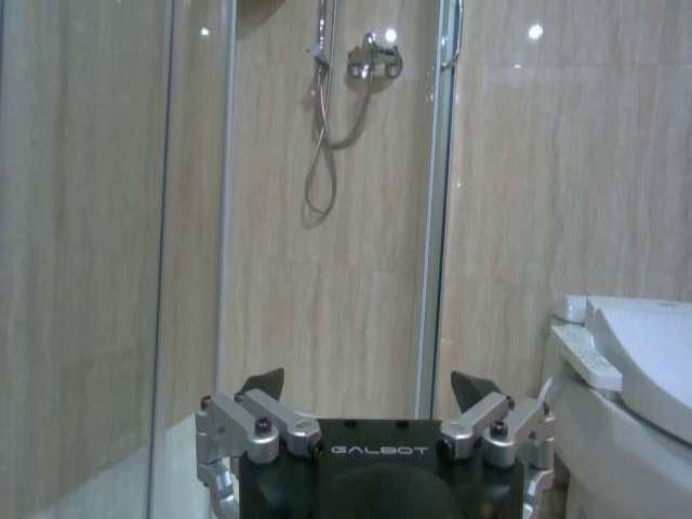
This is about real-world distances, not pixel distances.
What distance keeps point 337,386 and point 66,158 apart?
0.964 m

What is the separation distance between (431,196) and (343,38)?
0.747 meters

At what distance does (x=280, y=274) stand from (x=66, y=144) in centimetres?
74.3

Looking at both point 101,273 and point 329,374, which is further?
point 329,374

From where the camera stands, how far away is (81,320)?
2.693 ft

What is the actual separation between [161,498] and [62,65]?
709mm

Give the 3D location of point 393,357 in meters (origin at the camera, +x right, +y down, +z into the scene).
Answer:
(0.156, 0.265, 1.308)

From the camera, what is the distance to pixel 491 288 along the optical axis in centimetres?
126.4

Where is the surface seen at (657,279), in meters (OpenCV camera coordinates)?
(1.031, 0.046, 1.183)

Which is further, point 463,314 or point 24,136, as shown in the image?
point 463,314

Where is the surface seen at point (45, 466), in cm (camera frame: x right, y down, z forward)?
(-65.5, 33.1, 76.0)

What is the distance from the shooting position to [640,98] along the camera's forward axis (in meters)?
1.219

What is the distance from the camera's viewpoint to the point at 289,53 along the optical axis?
142.2 centimetres

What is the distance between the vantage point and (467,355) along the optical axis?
1.270m

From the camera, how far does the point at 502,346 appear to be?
1.250m

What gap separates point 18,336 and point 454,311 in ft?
3.914

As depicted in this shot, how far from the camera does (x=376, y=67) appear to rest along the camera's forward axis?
1.340m

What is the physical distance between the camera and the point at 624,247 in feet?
3.946

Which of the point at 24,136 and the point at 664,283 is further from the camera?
the point at 664,283

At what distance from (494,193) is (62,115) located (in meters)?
1.256

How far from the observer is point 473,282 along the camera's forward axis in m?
1.275
